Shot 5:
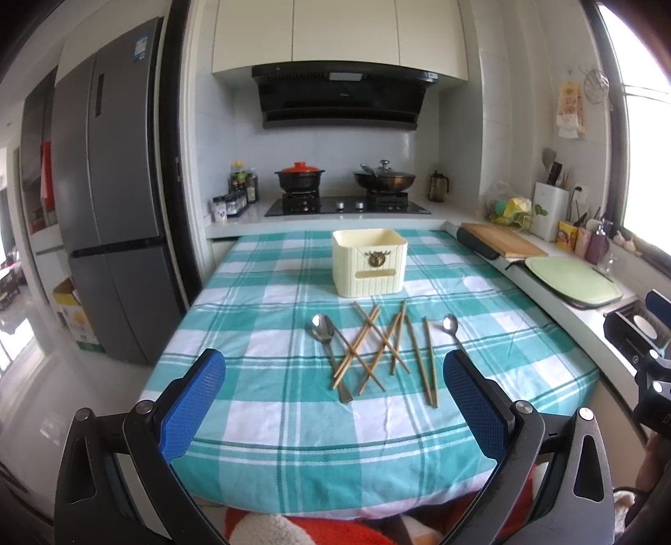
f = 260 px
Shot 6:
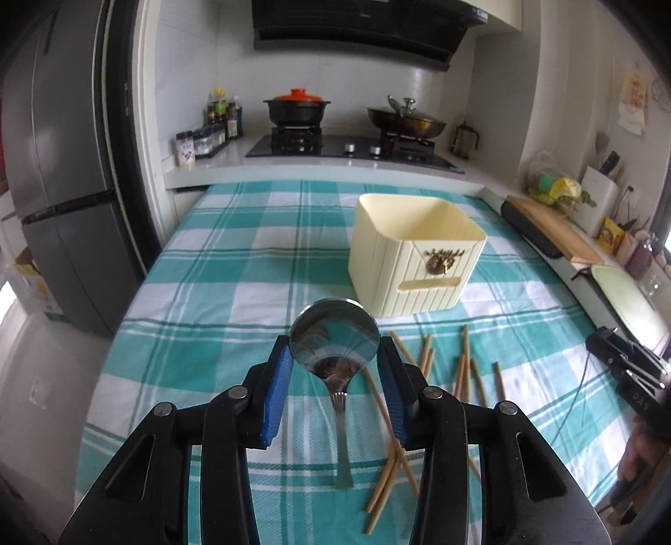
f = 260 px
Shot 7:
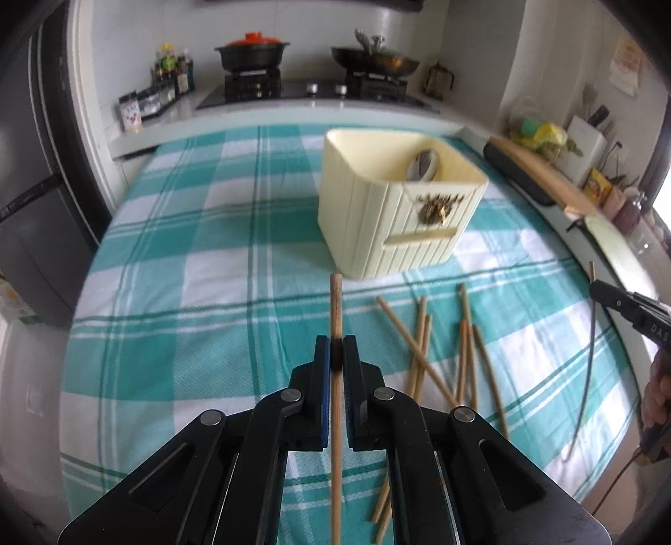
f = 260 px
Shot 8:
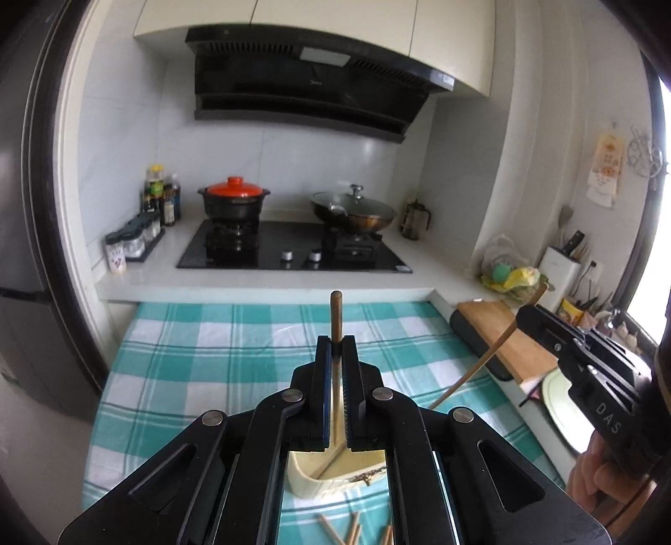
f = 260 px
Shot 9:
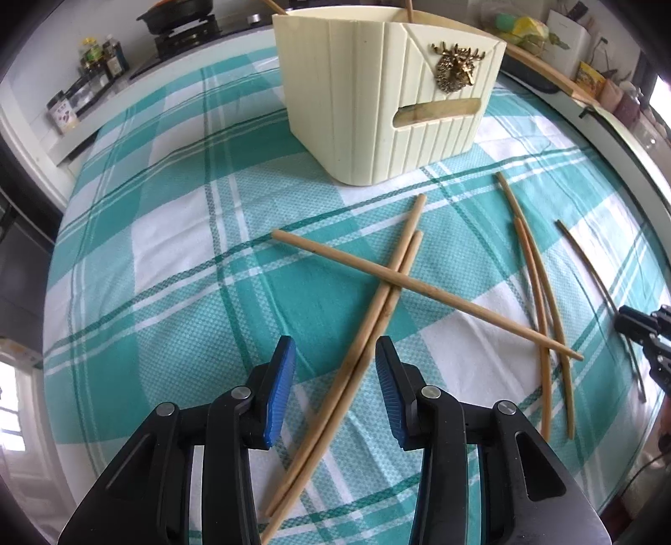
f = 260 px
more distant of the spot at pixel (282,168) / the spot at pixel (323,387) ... the spot at pixel (282,168)
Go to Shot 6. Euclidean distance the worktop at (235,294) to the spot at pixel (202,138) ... 645mm
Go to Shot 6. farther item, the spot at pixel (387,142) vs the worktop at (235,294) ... the spot at pixel (387,142)
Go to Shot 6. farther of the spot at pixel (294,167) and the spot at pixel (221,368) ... the spot at pixel (294,167)
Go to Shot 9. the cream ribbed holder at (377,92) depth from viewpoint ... 117mm
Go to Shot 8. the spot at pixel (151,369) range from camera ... 412mm
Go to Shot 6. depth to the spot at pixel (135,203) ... 591mm
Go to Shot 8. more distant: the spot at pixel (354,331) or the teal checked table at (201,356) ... the spot at pixel (354,331)
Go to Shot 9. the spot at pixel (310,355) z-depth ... 139mm
